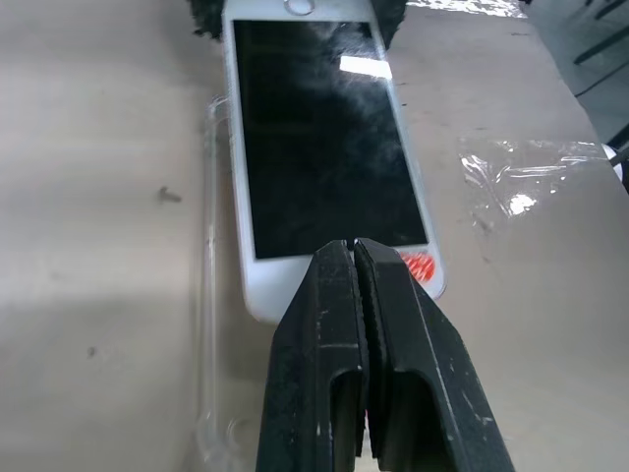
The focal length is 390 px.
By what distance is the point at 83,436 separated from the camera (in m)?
0.084

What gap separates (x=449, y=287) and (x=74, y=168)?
119 millimetres

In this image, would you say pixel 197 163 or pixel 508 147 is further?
pixel 508 147

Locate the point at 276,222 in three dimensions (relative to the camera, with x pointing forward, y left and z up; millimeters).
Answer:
(103, 10, 4)

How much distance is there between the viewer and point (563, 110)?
0.537 ft

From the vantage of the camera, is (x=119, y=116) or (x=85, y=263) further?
(x=119, y=116)

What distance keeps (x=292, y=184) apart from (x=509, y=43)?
146 millimetres

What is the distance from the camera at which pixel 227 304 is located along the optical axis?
0.102 metres

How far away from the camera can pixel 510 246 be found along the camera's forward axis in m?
0.125

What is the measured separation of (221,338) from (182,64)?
0.106m

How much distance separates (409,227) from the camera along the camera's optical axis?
4.27 inches

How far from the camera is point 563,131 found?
0.515 ft

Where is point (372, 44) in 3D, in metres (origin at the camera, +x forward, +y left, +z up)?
(0.133, -0.020, 0.066)

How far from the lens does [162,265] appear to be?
10.4 centimetres

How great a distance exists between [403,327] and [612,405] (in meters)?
0.081

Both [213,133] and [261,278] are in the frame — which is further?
[213,133]

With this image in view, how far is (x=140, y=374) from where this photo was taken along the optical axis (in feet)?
0.299
